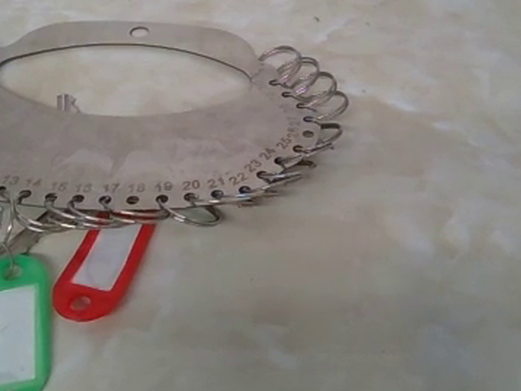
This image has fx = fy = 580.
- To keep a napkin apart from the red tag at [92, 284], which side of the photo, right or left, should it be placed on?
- Right.
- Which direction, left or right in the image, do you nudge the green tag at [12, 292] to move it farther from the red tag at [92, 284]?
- Left.
